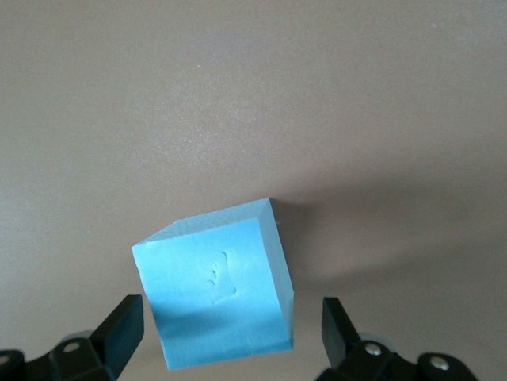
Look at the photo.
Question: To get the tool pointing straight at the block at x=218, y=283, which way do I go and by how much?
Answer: Move the gripper 4 mm left and 28 mm up.

